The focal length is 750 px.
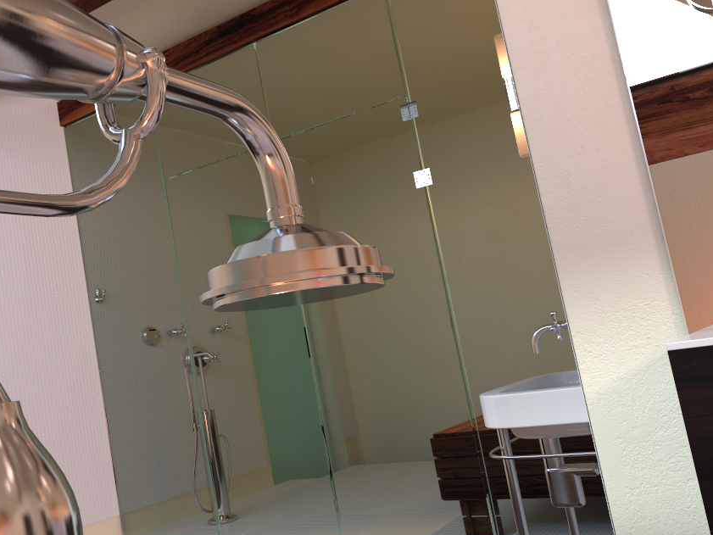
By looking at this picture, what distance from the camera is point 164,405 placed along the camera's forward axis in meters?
3.67

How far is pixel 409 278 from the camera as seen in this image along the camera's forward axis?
118 inches

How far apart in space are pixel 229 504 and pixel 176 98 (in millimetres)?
3478

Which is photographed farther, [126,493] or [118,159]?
[126,493]

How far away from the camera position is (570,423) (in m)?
1.79

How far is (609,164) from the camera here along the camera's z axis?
5.25ft

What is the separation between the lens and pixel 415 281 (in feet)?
9.77

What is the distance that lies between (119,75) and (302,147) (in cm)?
311

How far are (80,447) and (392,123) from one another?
2.24m

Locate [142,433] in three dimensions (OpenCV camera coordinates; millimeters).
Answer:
(-1088, 843, 3756)

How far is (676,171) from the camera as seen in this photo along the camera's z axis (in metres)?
1.52

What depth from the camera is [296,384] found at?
10.7 ft

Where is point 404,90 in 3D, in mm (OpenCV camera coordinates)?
(194, -713, 3053)

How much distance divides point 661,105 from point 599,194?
0.69 ft

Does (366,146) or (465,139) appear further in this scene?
(366,146)

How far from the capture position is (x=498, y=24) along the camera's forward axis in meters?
2.86

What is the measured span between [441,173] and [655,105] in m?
1.42

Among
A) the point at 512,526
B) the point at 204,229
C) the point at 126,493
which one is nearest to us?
the point at 512,526

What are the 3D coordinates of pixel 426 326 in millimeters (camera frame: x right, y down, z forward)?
(272, 230, 2954)

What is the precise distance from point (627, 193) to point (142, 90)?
1497 millimetres

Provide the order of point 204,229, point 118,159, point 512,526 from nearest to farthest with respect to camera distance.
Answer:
point 118,159 → point 512,526 → point 204,229

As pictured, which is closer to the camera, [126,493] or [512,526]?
[512,526]

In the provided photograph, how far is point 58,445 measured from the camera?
11.9ft
